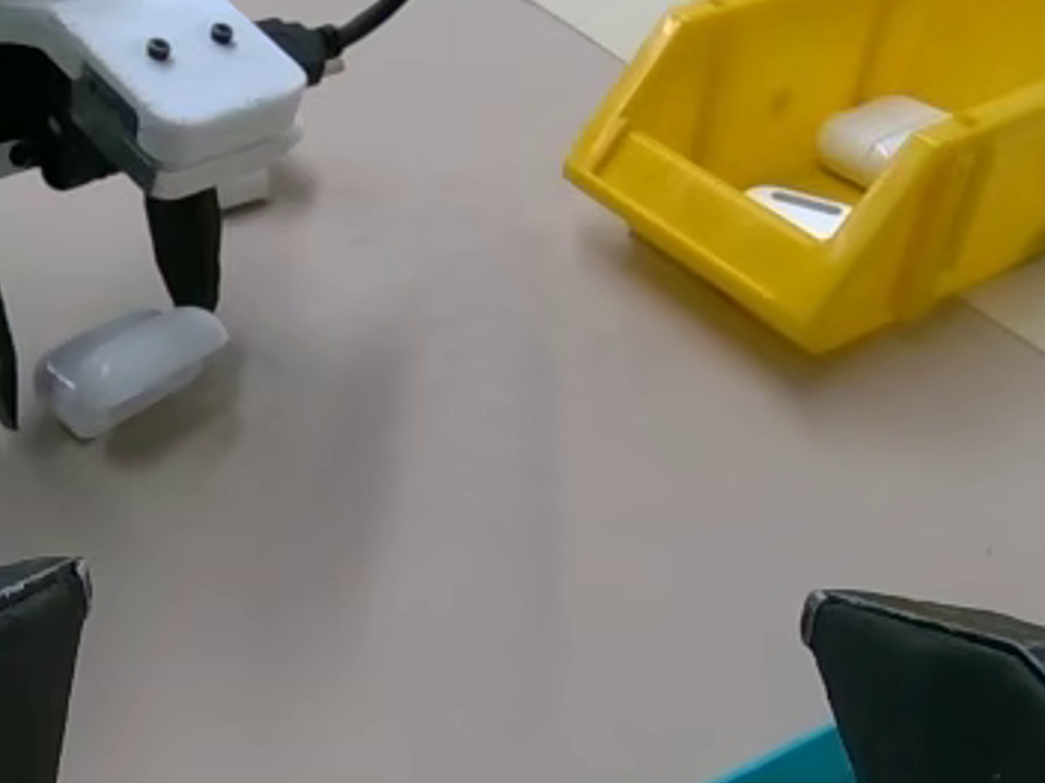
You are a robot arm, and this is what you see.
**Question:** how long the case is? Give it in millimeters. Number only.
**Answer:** 60

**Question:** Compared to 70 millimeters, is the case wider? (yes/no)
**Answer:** no

